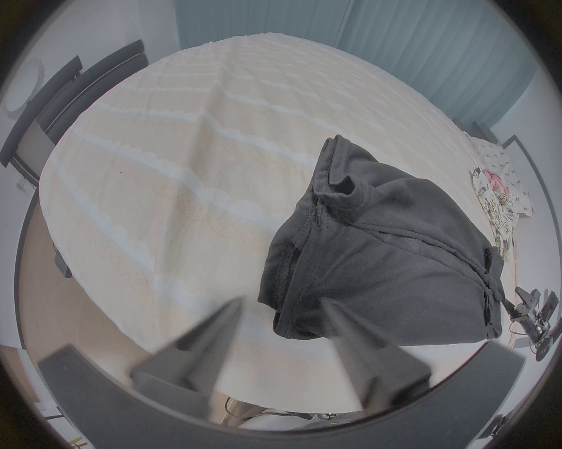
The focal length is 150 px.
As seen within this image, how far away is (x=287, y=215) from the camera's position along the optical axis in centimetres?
12.4

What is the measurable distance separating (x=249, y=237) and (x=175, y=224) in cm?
5.9

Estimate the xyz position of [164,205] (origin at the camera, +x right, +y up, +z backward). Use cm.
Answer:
(-9.7, 1.7, -10.9)

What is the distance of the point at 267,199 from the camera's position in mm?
126

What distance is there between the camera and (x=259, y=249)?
0.366ft

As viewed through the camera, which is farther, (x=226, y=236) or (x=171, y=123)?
(x=171, y=123)

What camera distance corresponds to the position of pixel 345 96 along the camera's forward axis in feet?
0.735

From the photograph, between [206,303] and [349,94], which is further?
[349,94]

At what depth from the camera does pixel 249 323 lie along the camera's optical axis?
92 mm

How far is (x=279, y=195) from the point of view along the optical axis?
12.9cm

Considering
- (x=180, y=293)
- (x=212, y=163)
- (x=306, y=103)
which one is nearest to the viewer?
(x=180, y=293)

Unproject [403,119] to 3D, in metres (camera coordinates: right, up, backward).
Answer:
(0.287, 0.244, -0.247)

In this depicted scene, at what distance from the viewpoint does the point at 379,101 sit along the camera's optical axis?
0.256 meters

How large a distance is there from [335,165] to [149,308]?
20.9 centimetres

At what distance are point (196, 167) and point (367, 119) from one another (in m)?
0.268

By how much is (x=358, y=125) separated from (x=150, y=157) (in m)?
0.276

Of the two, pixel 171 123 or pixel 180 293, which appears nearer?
pixel 180 293

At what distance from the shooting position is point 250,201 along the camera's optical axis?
0.123 metres

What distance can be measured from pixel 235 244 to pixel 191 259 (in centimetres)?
3.4

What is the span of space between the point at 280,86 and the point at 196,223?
10.00 inches

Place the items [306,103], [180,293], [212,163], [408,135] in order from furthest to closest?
[408,135] → [306,103] → [212,163] → [180,293]

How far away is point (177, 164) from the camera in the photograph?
0.123 meters

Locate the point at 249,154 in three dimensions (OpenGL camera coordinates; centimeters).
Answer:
(-3.0, 6.9, -14.0)
